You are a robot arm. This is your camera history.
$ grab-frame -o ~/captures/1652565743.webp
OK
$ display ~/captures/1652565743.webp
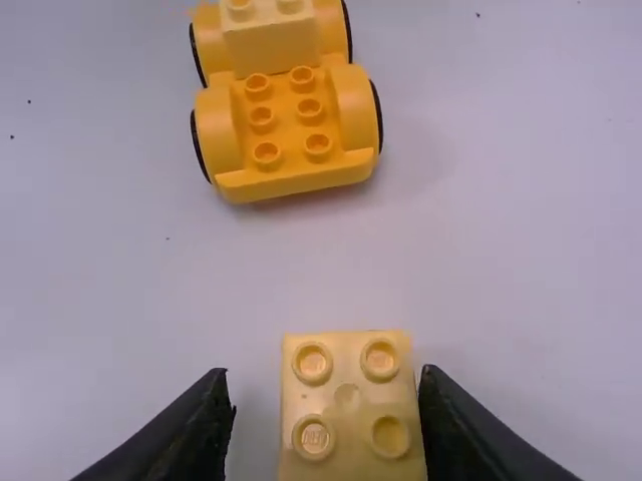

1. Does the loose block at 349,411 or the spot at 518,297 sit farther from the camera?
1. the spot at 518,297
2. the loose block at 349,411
1.
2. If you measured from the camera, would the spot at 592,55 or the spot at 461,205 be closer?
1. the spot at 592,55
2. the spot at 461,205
2.
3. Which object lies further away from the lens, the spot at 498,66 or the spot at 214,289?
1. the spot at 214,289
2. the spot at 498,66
2.
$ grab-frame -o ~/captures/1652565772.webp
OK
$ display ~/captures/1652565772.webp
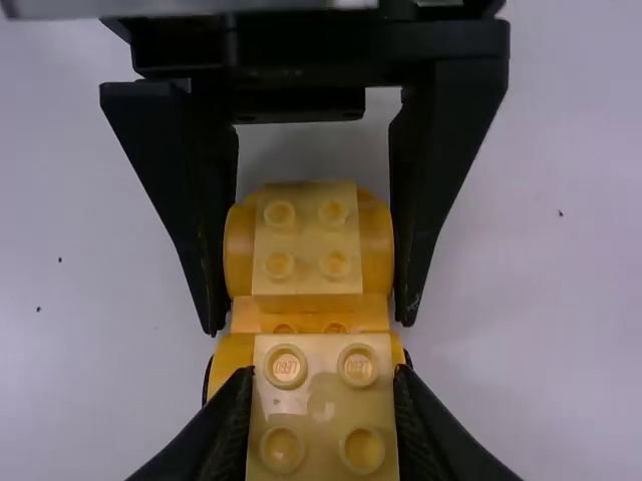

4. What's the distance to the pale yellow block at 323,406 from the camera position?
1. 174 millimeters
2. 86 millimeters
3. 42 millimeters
2.
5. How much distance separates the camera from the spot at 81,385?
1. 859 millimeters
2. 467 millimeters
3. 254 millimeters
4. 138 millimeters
4.
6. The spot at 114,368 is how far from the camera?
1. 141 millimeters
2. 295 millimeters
1.
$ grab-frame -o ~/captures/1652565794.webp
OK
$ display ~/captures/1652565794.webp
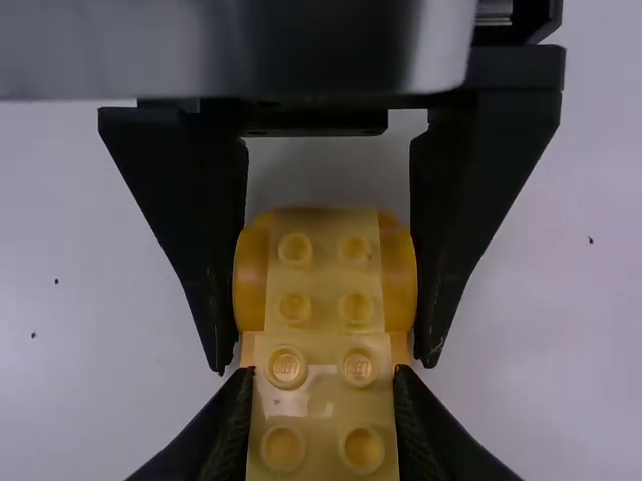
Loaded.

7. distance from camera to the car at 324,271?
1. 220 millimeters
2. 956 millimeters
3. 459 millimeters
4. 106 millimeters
4.
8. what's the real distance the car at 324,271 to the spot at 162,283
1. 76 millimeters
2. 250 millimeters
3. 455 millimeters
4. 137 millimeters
1.
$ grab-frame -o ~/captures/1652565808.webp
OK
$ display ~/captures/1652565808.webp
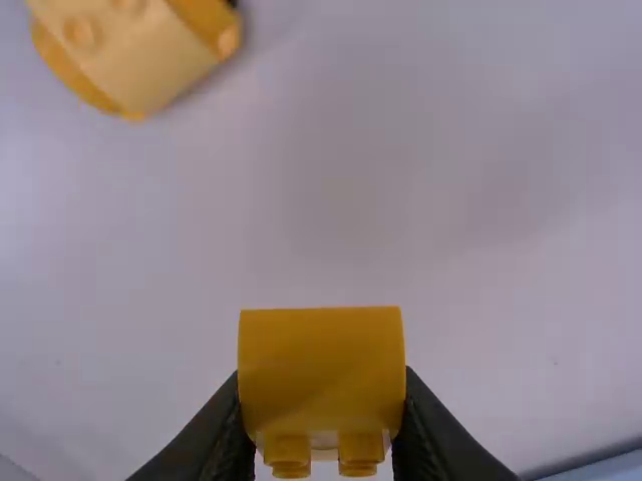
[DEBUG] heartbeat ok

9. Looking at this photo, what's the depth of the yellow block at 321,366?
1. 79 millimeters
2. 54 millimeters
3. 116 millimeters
1.
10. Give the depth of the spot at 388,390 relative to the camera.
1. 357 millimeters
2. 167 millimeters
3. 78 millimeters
3.
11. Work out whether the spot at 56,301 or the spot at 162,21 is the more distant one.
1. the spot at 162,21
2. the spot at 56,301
2.
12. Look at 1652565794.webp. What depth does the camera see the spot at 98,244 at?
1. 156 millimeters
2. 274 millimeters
1.
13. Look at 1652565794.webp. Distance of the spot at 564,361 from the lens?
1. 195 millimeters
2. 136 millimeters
2.
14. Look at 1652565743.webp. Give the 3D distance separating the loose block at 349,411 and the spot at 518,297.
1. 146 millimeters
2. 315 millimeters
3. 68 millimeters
3.
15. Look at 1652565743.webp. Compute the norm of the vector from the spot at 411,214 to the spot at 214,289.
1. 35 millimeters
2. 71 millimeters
2.
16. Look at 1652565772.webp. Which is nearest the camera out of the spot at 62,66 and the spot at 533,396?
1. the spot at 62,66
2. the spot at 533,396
2.
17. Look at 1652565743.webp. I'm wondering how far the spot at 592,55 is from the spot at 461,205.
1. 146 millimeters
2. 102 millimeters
2.
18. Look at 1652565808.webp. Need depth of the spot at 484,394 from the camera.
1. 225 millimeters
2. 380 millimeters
1.
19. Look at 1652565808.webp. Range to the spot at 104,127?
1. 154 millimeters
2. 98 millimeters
1.
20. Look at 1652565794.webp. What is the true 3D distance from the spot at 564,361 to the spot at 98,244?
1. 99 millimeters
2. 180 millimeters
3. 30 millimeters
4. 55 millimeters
2.
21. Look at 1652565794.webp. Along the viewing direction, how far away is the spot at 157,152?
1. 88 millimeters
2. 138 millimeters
1.
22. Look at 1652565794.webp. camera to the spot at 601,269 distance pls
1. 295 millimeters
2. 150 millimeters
2.
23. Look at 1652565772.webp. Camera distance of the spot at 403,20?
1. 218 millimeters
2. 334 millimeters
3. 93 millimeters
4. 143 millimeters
3.
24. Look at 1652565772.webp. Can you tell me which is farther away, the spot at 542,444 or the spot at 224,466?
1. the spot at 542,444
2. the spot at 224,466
1.
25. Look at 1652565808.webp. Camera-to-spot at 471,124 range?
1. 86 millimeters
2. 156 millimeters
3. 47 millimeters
2.
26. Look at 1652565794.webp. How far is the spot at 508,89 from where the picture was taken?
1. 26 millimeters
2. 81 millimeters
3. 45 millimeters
2.
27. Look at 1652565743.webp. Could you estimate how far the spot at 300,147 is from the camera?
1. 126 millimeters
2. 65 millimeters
1.
